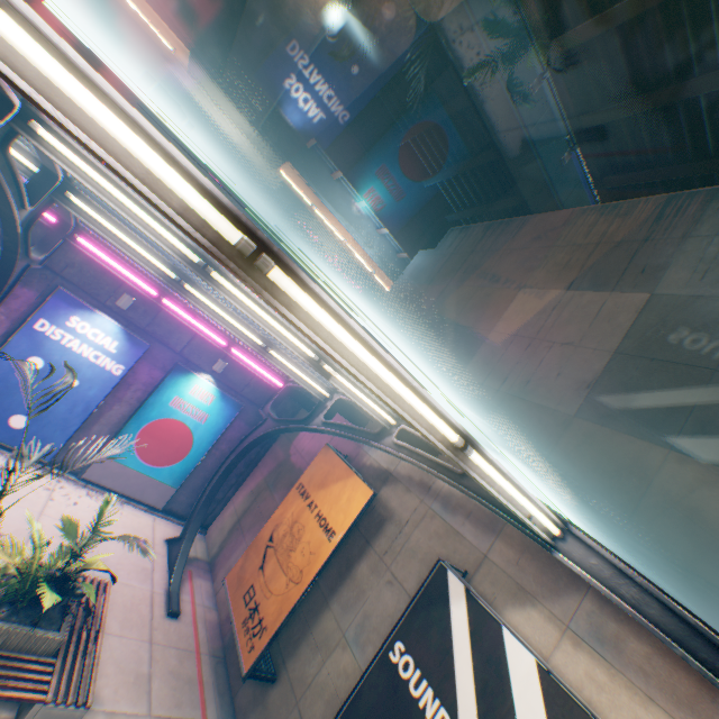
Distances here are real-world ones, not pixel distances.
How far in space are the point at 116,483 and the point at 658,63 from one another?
17211mm

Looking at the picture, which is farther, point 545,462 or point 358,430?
point 358,430

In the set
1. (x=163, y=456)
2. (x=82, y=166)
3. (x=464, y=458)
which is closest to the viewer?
(x=464, y=458)

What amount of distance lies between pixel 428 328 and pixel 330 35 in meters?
7.93

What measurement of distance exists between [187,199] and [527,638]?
6.82 metres

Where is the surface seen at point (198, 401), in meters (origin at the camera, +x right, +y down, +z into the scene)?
(-5.36, 1.40, 11.96)

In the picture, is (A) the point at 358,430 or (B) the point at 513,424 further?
(A) the point at 358,430

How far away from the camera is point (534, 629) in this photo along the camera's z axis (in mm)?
5250

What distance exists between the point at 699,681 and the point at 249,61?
47.8ft

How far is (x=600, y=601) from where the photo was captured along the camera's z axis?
4.96 metres

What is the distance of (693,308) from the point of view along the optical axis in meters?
6.46

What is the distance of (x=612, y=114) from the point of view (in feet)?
26.2

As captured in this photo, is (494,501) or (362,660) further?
(362,660)

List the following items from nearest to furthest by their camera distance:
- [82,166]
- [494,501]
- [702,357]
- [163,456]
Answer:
[82,166], [494,501], [702,357], [163,456]

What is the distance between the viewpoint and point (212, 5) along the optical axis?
9.69 metres

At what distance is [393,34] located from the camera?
8031 millimetres

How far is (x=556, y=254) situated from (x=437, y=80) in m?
6.03

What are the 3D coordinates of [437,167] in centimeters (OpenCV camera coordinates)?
(281, -689, 1293)

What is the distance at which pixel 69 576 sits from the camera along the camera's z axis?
5.87m

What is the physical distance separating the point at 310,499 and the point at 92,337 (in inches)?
303

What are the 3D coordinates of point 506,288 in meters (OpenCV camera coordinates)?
(4.15, -2.02, 10.17)

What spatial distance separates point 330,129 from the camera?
12.3 m

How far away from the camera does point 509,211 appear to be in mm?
12672
